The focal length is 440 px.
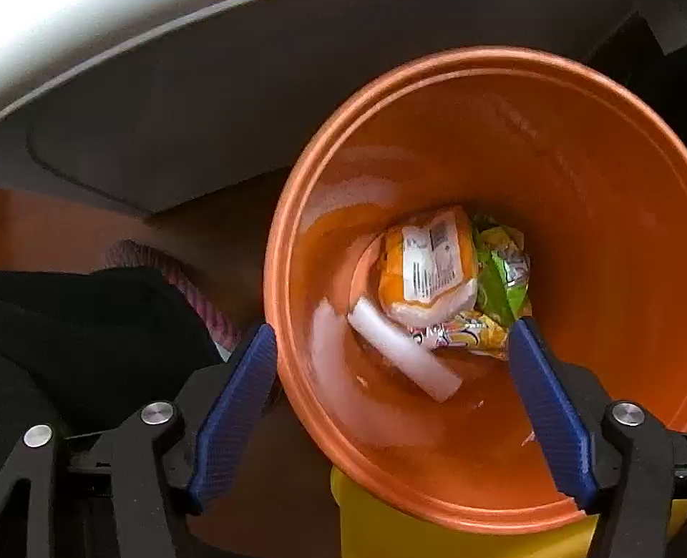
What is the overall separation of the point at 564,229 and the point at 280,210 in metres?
0.232

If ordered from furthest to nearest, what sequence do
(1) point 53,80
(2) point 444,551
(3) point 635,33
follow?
(3) point 635,33 → (2) point 444,551 → (1) point 53,80

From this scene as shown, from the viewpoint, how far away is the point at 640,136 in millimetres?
189

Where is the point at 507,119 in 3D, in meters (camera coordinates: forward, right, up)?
(0.239, 0.098, 0.095)

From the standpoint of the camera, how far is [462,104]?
22.4 centimetres

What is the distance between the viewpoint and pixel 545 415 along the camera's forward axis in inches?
3.44

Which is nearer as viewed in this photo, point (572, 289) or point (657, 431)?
point (657, 431)

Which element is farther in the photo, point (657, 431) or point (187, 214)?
point (187, 214)

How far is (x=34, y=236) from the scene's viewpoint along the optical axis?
503 mm

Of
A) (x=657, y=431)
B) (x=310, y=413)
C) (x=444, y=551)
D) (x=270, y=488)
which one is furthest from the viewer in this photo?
(x=270, y=488)

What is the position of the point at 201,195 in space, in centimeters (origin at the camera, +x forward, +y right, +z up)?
(47.5, -16.2, 9.0)

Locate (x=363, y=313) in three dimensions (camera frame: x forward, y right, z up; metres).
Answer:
(0.379, 0.017, -0.030)

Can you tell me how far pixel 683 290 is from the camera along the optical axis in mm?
200

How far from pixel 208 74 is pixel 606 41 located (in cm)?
37.0

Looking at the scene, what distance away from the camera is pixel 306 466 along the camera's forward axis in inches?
18.46

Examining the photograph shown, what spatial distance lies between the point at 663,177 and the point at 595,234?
85mm

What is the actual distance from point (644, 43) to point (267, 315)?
1.417 feet

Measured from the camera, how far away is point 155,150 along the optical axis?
285 mm

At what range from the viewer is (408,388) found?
37.9 cm

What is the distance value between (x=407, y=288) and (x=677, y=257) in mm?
222

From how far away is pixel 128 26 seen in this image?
11.5 cm

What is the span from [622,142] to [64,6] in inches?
10.78

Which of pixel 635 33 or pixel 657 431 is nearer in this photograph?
pixel 657 431
